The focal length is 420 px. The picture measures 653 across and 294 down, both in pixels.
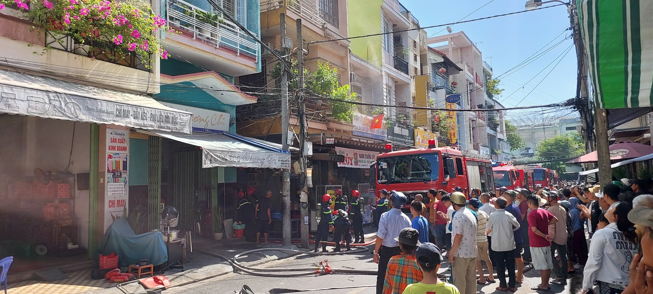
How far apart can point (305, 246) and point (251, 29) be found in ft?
26.6

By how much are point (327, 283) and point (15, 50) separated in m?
7.72

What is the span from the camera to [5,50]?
8180mm

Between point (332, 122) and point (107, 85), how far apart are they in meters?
9.57

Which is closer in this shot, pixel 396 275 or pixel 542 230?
pixel 396 275

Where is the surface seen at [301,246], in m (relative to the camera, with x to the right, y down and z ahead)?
(-0.77, 3.00, 12.67)

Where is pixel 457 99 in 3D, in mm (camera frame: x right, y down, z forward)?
(9466, -3406, 30141)

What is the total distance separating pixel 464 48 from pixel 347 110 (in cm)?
3103

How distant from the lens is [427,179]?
523 inches

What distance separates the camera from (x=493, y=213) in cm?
710

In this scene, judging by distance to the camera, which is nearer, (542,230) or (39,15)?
(542,230)

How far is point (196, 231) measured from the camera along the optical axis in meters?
14.2

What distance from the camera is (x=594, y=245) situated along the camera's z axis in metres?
4.20

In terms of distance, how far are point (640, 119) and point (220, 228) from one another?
1929 centimetres

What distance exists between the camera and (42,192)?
10.2 metres

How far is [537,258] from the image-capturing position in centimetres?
703

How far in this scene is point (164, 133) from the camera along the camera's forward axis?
10.5 metres

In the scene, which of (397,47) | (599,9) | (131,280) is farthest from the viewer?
(397,47)

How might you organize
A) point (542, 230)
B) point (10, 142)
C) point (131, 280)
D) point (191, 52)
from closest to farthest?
point (542, 230)
point (131, 280)
point (10, 142)
point (191, 52)

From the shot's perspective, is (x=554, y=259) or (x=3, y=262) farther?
(x=554, y=259)

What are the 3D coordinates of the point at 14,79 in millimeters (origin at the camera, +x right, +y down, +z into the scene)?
(-5645, -1227, 7586)

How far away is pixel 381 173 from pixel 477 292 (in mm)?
7403

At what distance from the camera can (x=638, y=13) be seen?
3754 millimetres
